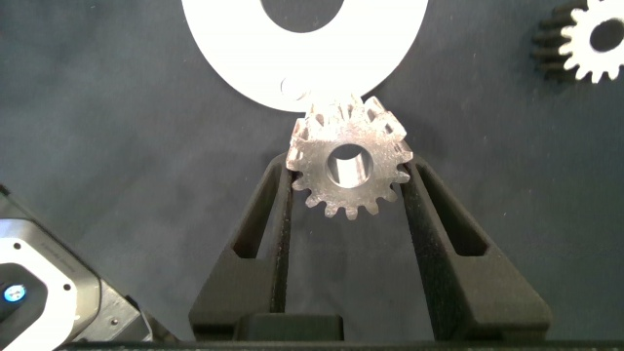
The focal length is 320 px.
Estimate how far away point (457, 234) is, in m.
0.089
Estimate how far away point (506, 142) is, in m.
0.192
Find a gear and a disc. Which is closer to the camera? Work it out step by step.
Gear: pixel (352, 127), depth ≈ 10.0 cm
Disc: pixel (285, 66), depth ≈ 18.5 cm
Comparison: 10.0 < 18.5
Closer to the camera: gear
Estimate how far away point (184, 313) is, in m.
0.262
